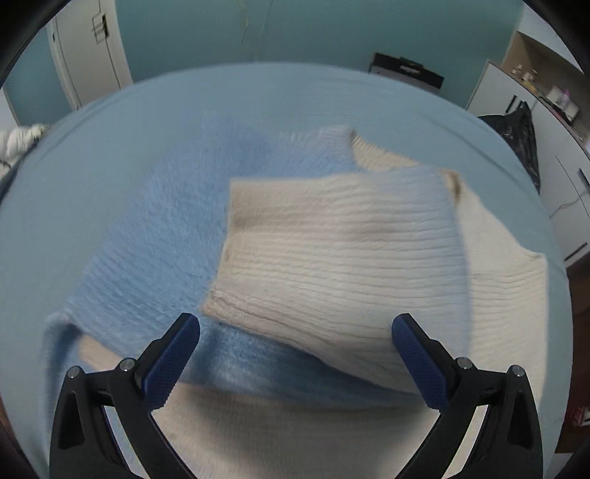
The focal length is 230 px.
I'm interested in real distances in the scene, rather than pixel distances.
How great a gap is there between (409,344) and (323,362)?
4.7cm

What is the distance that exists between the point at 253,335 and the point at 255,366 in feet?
0.058

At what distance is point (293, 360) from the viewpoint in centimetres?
11.2

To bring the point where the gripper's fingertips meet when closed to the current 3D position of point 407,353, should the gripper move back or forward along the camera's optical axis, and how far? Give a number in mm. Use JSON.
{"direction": "back", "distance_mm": 43}

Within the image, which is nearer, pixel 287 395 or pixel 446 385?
pixel 446 385

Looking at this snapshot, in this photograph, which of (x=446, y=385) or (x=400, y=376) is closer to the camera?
(x=446, y=385)

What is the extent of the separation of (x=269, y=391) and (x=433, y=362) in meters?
0.085

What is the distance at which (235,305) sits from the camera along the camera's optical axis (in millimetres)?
116

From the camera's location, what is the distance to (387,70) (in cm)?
82.7

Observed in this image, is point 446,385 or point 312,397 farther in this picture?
point 312,397

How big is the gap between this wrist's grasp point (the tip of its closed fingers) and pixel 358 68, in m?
1.289

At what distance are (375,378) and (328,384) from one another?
26 mm

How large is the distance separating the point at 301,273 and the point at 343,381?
0.066 meters

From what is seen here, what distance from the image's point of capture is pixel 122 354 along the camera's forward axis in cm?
10.3

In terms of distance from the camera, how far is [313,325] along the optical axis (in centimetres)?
11.0

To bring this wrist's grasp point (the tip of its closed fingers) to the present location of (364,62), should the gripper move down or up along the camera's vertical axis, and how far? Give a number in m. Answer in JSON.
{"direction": "up", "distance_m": 1.010}

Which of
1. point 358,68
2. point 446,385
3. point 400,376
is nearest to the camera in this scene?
point 446,385

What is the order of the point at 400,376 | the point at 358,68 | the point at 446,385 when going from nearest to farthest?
1. the point at 446,385
2. the point at 400,376
3. the point at 358,68

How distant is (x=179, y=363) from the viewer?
0.079 metres

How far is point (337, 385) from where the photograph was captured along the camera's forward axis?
107 mm

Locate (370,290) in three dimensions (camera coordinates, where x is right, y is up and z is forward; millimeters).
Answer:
(40, -24, 121)

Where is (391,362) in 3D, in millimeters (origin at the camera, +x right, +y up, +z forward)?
(49, -60, 101)

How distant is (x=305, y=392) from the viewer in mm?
106

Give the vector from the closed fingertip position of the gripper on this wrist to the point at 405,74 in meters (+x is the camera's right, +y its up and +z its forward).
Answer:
(0.560, 0.941, 0.687)

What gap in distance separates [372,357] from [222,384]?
84 millimetres

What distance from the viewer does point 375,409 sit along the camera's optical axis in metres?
0.107

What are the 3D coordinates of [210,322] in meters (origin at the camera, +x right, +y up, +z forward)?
(-0.050, -0.042, 0.117)
